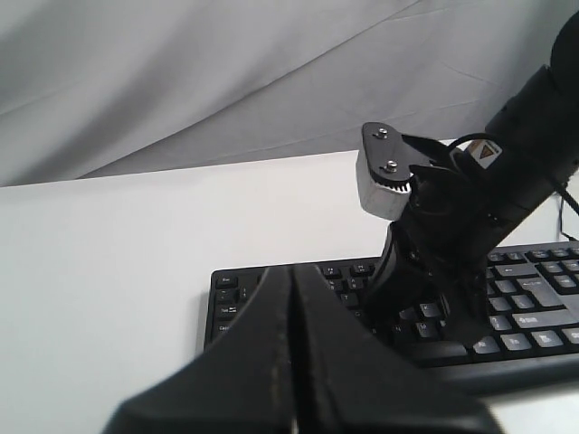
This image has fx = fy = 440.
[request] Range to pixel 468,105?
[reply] 44 inches
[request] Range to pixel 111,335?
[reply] 15 inches
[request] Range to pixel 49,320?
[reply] 15 inches
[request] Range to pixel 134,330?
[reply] 15 inches
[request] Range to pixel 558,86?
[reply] 9 inches
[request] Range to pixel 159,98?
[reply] 35 inches
